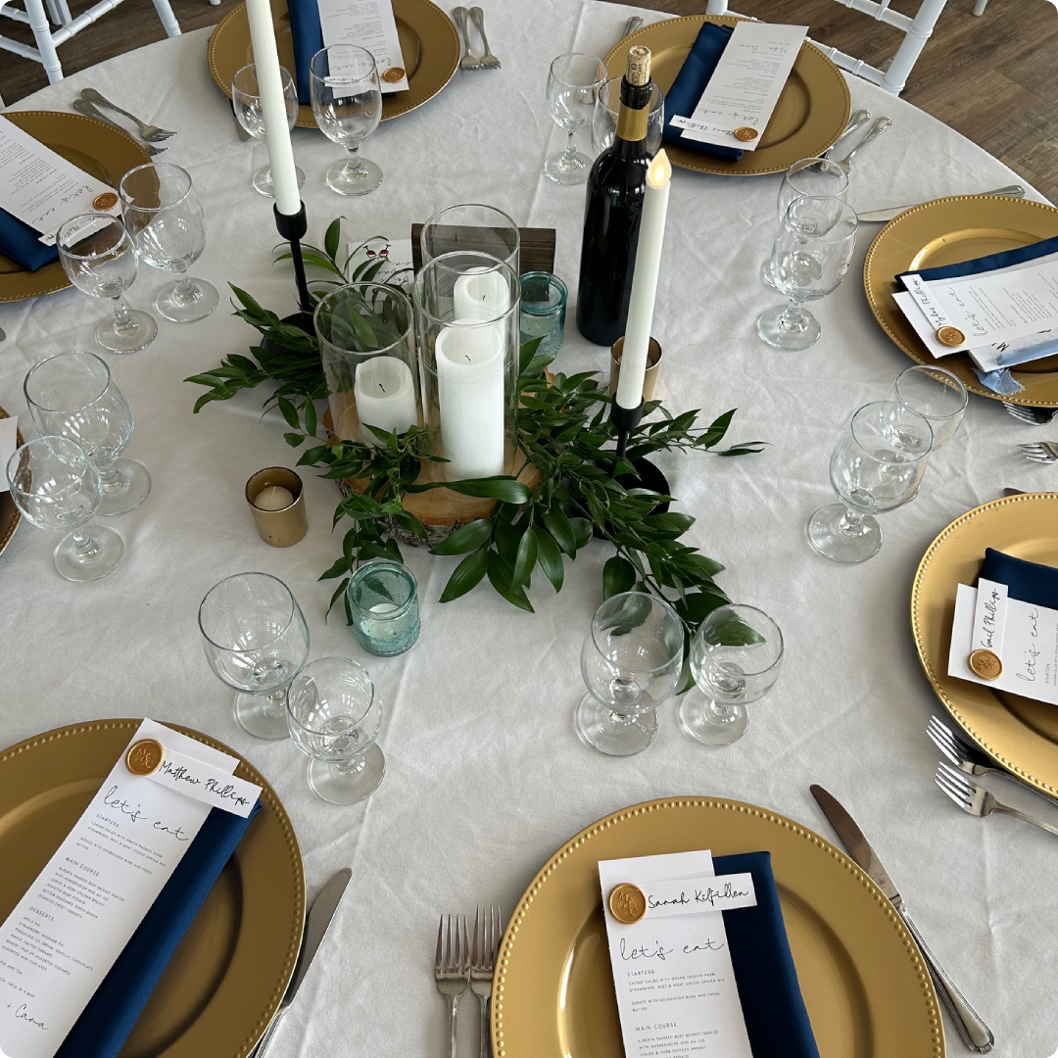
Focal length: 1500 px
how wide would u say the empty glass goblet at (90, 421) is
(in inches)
~3.5 inches.
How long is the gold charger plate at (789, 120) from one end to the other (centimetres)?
~29.0 centimetres.
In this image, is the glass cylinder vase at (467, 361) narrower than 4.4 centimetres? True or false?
False.
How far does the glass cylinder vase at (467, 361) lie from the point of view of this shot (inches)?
~52.2 inches.
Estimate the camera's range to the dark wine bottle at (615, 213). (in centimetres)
~147.9 centimetres.
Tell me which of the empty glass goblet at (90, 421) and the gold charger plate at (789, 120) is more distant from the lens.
The gold charger plate.
